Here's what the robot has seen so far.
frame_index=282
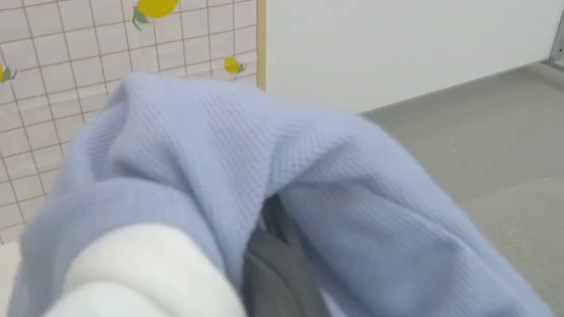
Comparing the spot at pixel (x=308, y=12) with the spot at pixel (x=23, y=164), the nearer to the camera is the spot at pixel (x=23, y=164).
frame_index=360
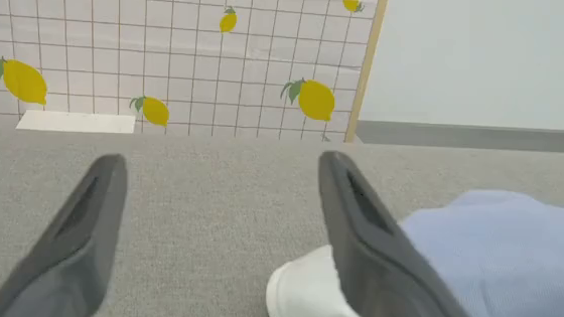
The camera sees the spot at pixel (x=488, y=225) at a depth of two hundred sixty-seven millimetres.
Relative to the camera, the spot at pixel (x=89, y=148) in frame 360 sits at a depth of four hundred twenty-five millimetres.
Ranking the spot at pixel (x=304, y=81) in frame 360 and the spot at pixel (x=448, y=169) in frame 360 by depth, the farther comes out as the spot at pixel (x=304, y=81) in frame 360.
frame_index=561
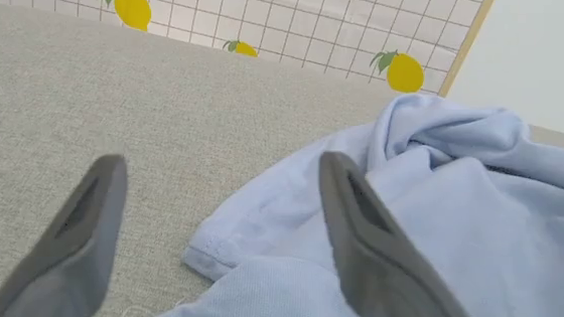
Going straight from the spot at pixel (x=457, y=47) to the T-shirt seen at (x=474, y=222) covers eight hundred forty-three millimetres.
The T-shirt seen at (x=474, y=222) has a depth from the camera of two hundred sixty-nine millimetres.
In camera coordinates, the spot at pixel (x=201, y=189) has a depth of two hundred ninety-nine millimetres.
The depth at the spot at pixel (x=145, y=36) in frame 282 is eight hundred one millimetres.
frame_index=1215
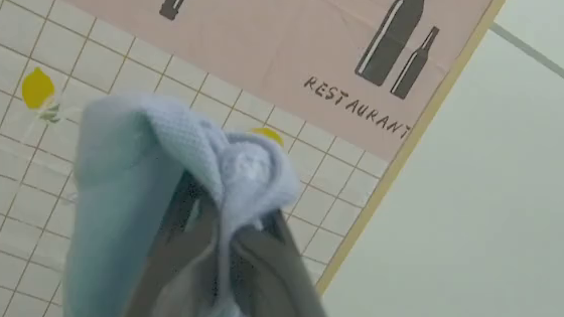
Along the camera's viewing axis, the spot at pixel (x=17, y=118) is five hundred forty-two millimetres out.
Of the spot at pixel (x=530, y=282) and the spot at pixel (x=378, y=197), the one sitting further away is the spot at pixel (x=530, y=282).
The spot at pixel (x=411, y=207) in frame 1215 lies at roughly nine hundred sixty-two millimetres from the camera.
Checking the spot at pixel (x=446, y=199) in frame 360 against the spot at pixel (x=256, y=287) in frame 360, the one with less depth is the spot at pixel (x=256, y=287) in frame 360.
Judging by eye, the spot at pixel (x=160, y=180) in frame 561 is two hundred ninety-five millimetres from the camera.
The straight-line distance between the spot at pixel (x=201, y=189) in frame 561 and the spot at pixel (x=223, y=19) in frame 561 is seven hundred sixty-four millimetres.
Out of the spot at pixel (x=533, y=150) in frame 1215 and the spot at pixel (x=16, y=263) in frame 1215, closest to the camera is the spot at pixel (x=16, y=263) in frame 1215.
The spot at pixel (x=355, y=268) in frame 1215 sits nine hundred seventy-five millimetres from the camera.
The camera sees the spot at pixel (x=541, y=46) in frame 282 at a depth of one thousand six hundred eighty-four millimetres.
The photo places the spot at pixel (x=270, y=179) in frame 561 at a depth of two hundred ninety-eight millimetres.
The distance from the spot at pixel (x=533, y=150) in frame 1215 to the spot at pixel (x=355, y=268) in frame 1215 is four hundred three millimetres.
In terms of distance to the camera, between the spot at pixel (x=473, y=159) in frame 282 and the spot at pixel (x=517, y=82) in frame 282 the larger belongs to the spot at pixel (x=517, y=82) in frame 282.
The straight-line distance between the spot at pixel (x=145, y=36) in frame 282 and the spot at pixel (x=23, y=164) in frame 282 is three hundred twelve millimetres.
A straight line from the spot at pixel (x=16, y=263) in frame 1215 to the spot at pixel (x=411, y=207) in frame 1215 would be six hundred eighty-four millimetres long.
